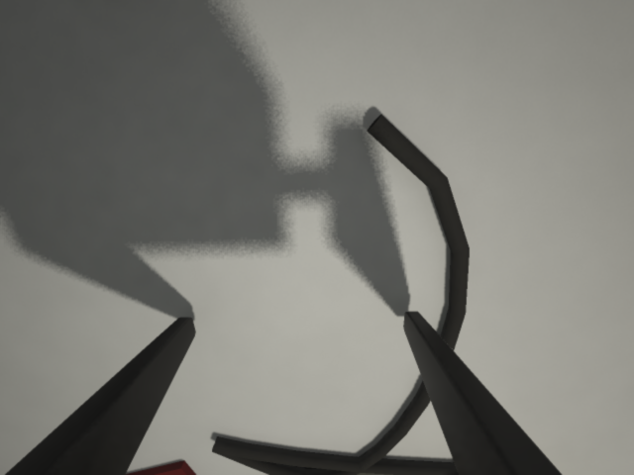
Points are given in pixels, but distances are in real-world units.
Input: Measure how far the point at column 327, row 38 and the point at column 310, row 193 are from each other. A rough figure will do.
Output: Roughly 5 centimetres in a straight line.
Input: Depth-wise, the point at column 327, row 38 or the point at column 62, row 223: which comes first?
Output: The point at column 327, row 38 is nearer.
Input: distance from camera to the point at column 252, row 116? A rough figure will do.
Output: The camera is 9 centimetres from the point at column 252, row 116.
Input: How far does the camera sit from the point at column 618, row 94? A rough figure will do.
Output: It's 9 centimetres away.
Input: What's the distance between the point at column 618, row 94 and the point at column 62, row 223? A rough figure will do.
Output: Roughly 20 centimetres in a straight line.
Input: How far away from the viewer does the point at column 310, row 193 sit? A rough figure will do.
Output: 10 centimetres.
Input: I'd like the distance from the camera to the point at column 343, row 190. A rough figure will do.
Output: The camera is 10 centimetres from the point at column 343, row 190.
